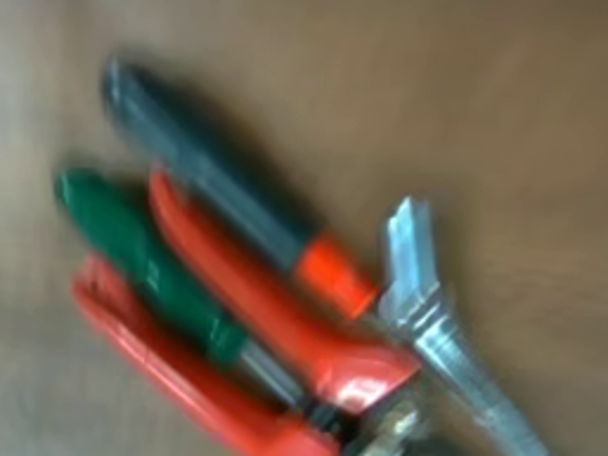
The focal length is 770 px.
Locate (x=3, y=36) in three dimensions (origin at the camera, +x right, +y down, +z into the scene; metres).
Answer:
(-0.089, -0.057, 0.235)

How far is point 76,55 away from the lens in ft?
0.76

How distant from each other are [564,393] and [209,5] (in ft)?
0.49

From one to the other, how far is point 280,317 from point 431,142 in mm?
64

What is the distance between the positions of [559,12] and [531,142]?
3.5 cm

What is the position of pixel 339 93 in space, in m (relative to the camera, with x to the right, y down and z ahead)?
(0.010, -0.037, 0.219)

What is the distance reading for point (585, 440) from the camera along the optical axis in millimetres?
211

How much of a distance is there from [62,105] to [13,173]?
0.03 m

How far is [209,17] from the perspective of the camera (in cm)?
22.5

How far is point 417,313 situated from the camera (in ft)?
0.71

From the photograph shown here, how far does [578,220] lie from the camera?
209 mm

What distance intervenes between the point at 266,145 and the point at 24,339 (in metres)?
0.10

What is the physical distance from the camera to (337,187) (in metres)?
0.22

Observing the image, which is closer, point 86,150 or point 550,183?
point 550,183

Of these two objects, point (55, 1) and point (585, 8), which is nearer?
point (585, 8)

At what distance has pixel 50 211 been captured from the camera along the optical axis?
0.771ft

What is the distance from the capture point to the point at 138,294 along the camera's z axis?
21.6 cm

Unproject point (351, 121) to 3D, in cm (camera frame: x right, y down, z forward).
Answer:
(1.4, -3.0, 21.9)

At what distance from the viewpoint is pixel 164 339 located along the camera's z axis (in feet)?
0.70

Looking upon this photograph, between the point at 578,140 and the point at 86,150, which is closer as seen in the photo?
the point at 578,140

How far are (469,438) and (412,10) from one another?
0.12 metres
